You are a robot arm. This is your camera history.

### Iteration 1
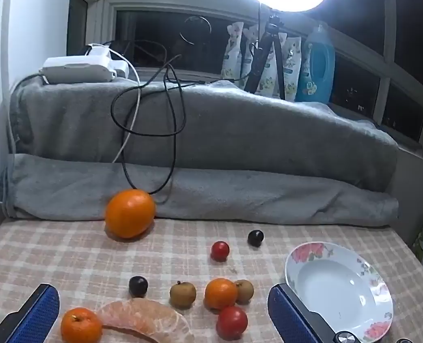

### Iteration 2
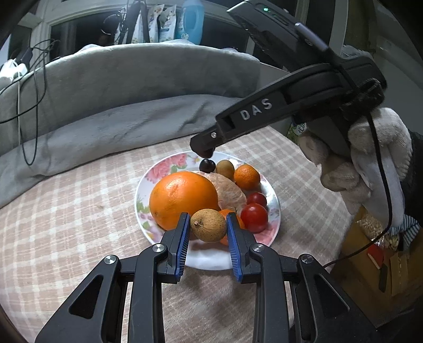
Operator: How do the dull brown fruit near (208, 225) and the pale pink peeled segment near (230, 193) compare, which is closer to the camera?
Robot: The dull brown fruit is closer.
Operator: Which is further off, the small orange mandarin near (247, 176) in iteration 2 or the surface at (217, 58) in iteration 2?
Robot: Farther: the surface at (217, 58) in iteration 2
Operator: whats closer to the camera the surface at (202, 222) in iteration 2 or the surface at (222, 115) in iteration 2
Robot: The surface at (222, 115) in iteration 2 is closer.
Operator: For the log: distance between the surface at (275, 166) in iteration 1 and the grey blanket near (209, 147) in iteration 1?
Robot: Just about 5.2 inches.
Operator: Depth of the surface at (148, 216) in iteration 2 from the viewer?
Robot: Close to 6.4 inches.
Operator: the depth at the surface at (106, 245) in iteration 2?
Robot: Looks like 5.9 inches.
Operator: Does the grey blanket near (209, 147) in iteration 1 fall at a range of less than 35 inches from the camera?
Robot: yep
